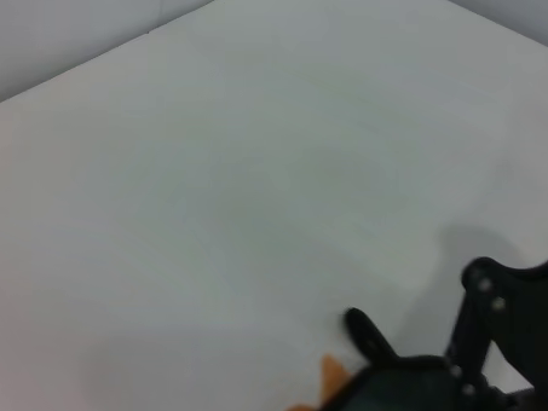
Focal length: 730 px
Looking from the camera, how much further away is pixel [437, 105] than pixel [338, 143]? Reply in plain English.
Along the depth axis, pixel [437, 105] lies beyond pixel [338, 143] by 95 mm.
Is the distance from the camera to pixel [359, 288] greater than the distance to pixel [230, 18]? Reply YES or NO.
NO
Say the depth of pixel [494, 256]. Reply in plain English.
By my estimate, pixel [494, 256] is 530 mm from the camera.
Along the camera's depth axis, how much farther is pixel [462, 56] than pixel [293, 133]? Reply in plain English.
From the viewpoint, pixel [462, 56] is farther than pixel [293, 133] by approximately 202 mm.
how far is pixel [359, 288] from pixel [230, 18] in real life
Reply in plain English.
Going straight from pixel [230, 18] to pixel [359, 288] covers 337 mm.
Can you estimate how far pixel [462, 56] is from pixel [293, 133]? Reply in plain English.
The distance of pixel [293, 133] from pixel [462, 56] is about 289 mm.
